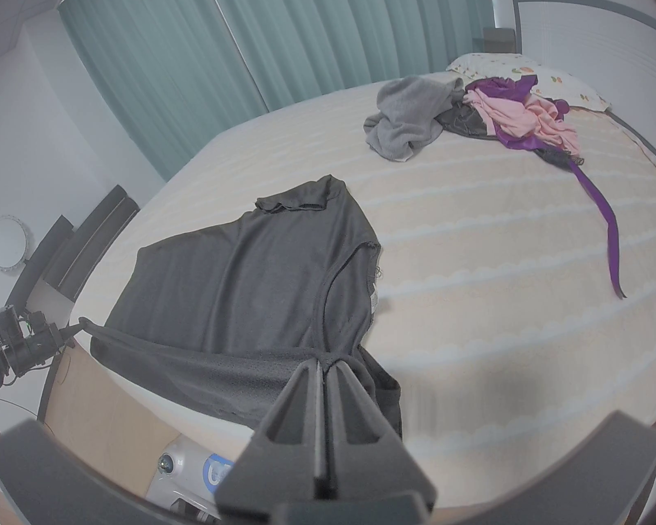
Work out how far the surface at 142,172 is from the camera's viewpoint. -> The surface at 142,172 sits about 175.3 cm away.
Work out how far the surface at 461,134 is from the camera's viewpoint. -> The surface at 461,134 sits about 36.9 cm away.
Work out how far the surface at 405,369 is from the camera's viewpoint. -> The surface at 405,369 sits about 17.7 cm away.
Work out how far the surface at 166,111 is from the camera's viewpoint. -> The surface at 166,111 sits about 134.5 cm away.
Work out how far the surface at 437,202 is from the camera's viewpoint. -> The surface at 437,202 sits about 28.0 cm away.
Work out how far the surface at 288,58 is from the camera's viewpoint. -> The surface at 288,58 sits about 103.9 cm away.
